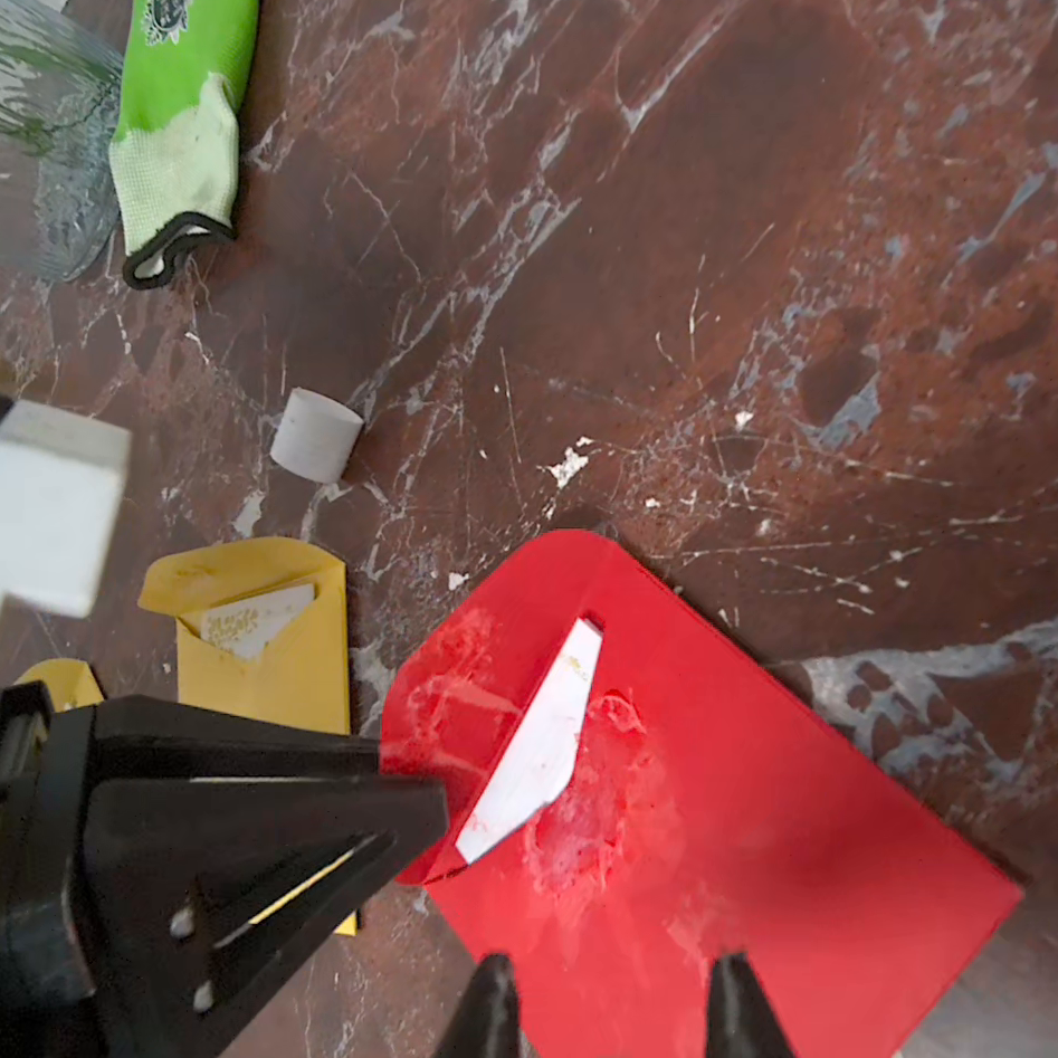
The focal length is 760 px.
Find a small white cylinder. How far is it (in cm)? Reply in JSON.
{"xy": [316, 436], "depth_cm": 24.8}
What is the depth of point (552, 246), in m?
0.221
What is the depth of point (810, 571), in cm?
16.7
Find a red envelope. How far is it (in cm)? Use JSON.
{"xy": [779, 877], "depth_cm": 16.2}
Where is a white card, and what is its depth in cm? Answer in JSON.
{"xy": [542, 741], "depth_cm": 19.5}
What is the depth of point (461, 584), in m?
0.227
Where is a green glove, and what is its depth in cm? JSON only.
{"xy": [188, 55], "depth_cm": 34.2}
